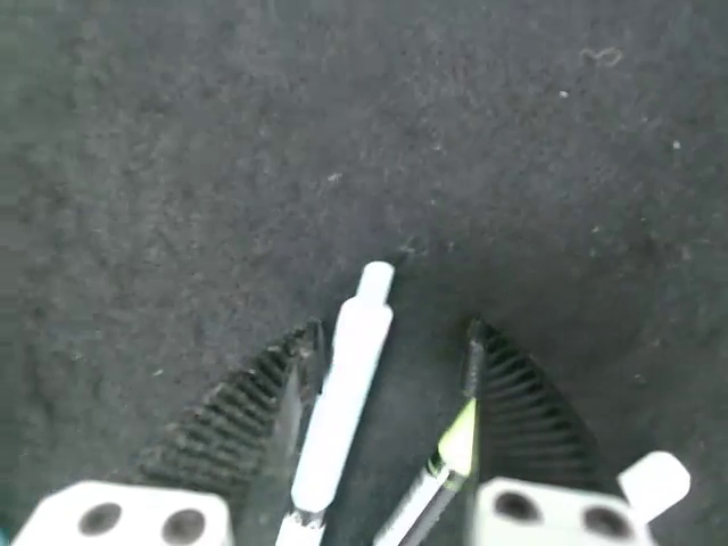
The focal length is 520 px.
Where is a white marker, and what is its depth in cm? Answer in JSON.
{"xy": [365, 315], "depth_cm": 11.9}
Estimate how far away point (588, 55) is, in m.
0.101
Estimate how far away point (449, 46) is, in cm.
10.0
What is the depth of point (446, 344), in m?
0.125
